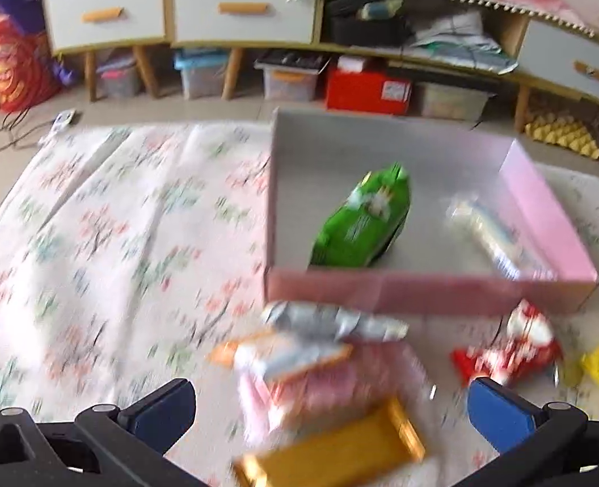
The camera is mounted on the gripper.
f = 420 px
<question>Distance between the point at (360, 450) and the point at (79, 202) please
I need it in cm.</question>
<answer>I get 30.9 cm.</answer>
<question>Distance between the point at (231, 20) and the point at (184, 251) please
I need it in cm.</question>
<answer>I get 86.5 cm.</answer>
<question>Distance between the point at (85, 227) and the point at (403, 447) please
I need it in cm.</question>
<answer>I get 29.3 cm.</answer>
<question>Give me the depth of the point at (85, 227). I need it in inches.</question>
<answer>It's roughly 12.7 in from the lens.</answer>
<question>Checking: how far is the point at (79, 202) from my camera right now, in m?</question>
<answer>Its depth is about 0.345 m.</answer>
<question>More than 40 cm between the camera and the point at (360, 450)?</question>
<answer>No</answer>
